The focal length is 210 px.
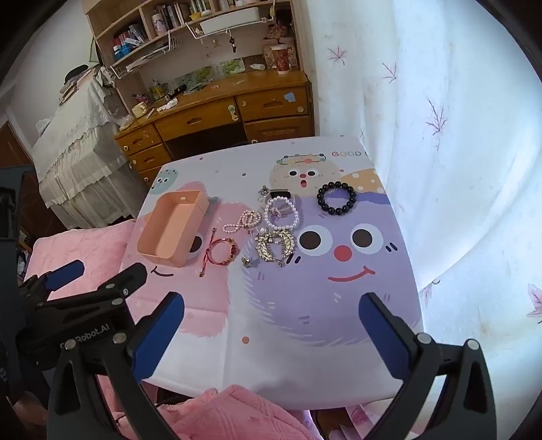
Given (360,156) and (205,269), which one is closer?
(205,269)

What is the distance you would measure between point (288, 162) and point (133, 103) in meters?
1.351

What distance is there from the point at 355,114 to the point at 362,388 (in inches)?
26.85

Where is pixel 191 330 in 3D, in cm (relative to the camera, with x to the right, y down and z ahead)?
(-14.6, 17.8, 32.8)

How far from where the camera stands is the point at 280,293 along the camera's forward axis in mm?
342

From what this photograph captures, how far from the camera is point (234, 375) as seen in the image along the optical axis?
0.906 feet

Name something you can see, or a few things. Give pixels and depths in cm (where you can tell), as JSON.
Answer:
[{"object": "black bead bracelet", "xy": [336, 198]}, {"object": "small pearl string", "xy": [242, 220]}, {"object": "cartoon-print table", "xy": [288, 338], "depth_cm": 29.9}, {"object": "empty peach box", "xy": [170, 230], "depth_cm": 46.6}, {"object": "white pearl bracelet", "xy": [280, 213]}, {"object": "gold leaf brooch", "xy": [276, 245], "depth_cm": 39.5}]

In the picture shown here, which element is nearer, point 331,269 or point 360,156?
point 331,269

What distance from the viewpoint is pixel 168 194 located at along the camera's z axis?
0.479 metres

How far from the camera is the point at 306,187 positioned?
18.28 inches

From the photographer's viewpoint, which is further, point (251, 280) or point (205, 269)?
point (205, 269)

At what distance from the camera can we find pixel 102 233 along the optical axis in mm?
722

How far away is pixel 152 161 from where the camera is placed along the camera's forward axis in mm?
1131

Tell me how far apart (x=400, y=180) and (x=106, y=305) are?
0.427 meters

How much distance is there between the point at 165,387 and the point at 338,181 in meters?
0.560

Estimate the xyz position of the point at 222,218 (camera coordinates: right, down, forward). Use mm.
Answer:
(-112, -32, 456)

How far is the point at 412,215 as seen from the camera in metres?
0.301

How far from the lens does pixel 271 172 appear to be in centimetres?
51.2
